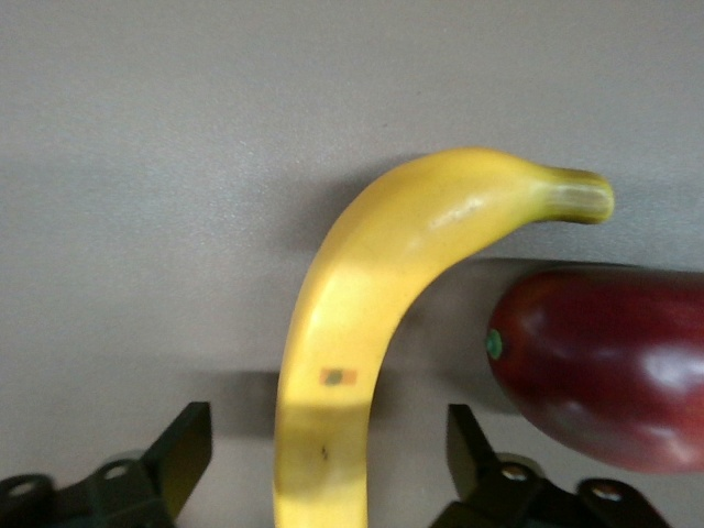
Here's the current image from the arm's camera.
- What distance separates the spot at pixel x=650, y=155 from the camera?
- 160 mm
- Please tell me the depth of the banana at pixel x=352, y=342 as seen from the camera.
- 134 mm
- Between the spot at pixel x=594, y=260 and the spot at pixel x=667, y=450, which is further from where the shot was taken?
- The spot at pixel x=594, y=260
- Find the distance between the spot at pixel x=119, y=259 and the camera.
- 170 mm
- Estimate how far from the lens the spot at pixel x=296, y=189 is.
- 165 mm
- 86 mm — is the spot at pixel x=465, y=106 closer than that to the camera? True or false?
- False
